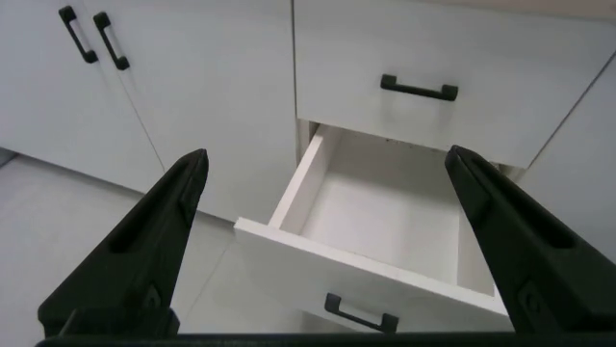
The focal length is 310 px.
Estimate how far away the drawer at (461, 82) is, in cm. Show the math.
True span ≈ 37.2 cm
Endpoints: (296, 64), (579, 96)
Span in pixels = √((579 - 296)² + (96 - 64)²) = 285 px
Distance from the camera = focal length · true span / span in pixels = 310 · 37.2 / 285 = 40.5 cm
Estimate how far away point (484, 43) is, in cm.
37.7
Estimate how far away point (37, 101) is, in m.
0.796
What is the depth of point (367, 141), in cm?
74.2
